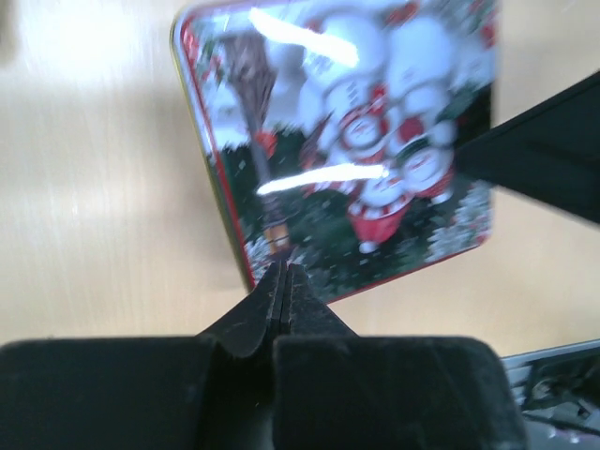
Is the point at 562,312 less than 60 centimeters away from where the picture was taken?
yep
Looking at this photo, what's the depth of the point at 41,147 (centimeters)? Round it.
21
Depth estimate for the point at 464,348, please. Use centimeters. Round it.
3
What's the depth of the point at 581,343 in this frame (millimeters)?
442
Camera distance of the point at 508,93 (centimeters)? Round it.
29
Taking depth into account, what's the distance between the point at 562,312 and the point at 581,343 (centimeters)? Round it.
7
